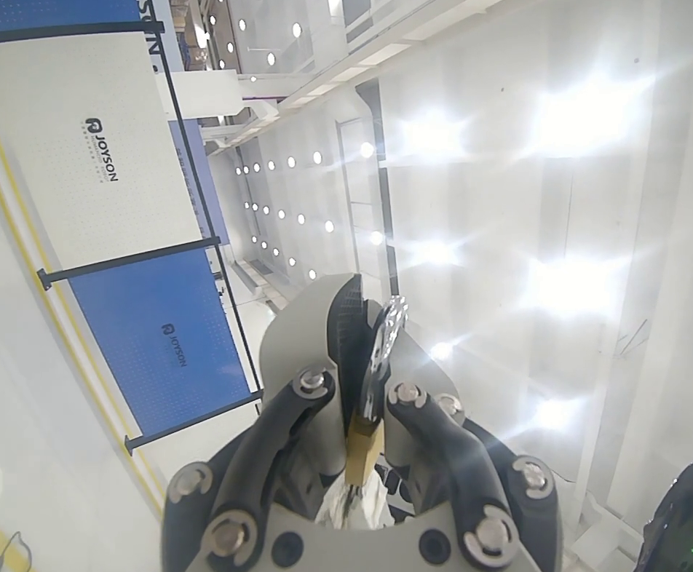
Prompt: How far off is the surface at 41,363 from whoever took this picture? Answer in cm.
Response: roughly 211.3 cm

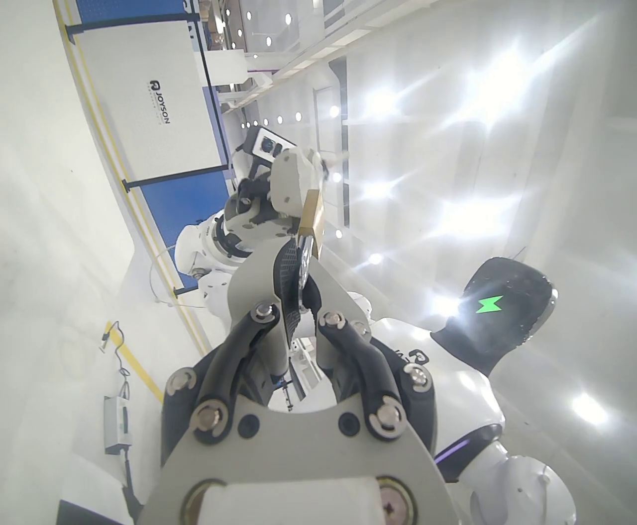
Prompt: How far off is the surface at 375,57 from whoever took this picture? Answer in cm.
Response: roughly 508.8 cm

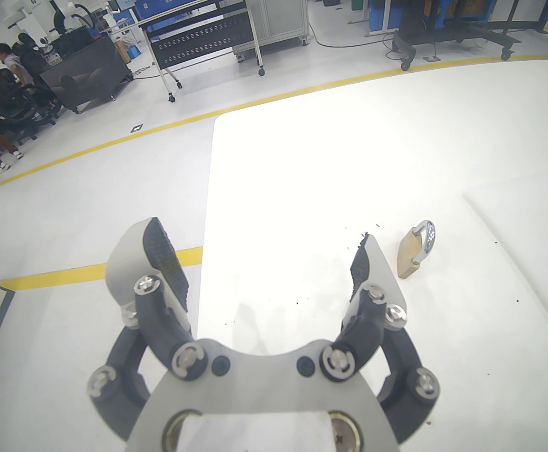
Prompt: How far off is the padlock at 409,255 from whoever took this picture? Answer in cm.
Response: roughly 19.3 cm

